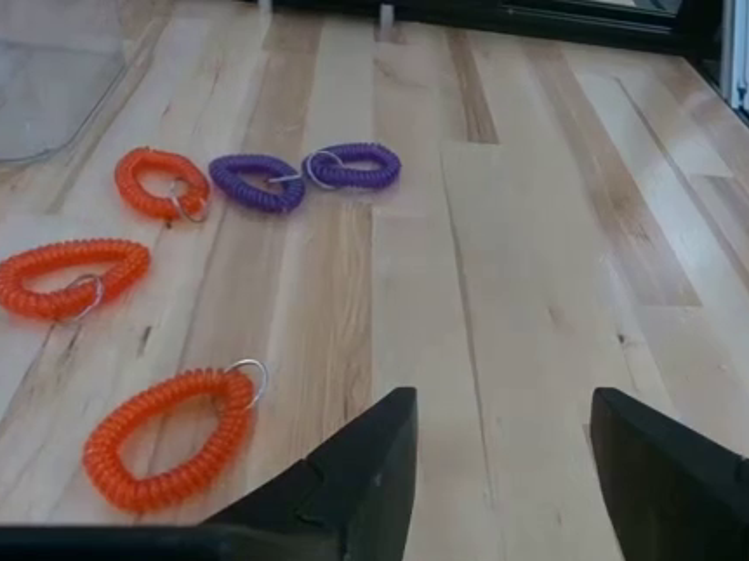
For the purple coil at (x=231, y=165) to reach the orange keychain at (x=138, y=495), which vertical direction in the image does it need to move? Down
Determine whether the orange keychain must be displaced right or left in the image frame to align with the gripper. Right
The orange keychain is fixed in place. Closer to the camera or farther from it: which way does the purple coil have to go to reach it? Closer
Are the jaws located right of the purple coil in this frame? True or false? True
